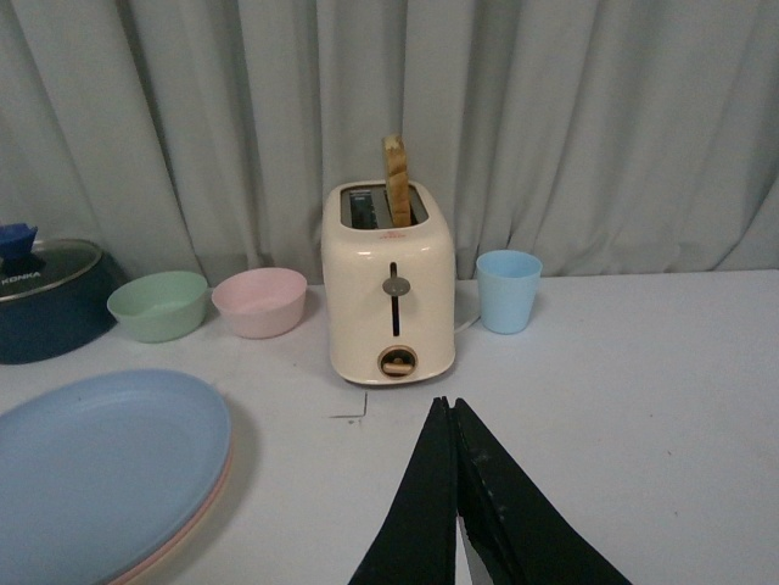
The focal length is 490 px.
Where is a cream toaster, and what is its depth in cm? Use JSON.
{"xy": [387, 274], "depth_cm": 44.2}
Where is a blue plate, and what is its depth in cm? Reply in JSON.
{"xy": [112, 457], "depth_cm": 42.7}
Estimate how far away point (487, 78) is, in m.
0.56
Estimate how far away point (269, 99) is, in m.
0.54
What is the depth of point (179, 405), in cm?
47.0
